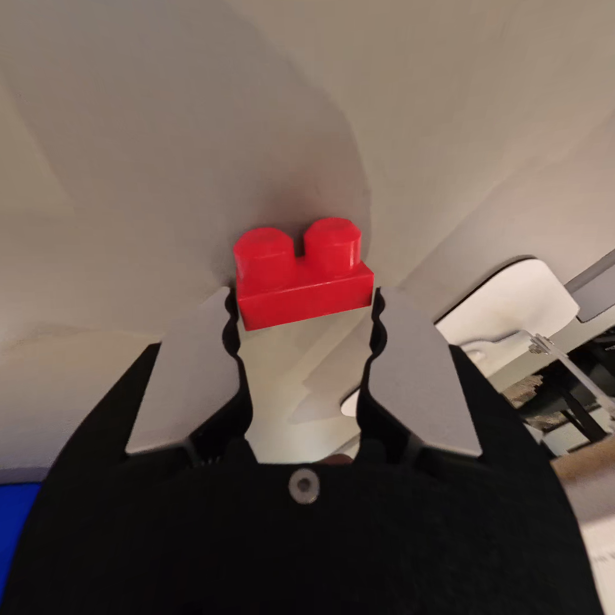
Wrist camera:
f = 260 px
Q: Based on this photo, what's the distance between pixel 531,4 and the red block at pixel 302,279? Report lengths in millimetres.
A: They're about 129 mm apart.
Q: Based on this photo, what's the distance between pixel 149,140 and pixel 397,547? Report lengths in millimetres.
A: They're about 131 mm apart.
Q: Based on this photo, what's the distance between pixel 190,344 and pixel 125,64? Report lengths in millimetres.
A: They're about 88 mm apart.
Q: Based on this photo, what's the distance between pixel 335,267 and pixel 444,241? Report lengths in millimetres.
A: They're about 86 mm apart.
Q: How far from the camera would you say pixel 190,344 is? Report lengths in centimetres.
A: Roughly 8.8 cm from the viewpoint.
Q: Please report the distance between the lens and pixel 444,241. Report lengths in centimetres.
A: About 15.8 cm from the camera.
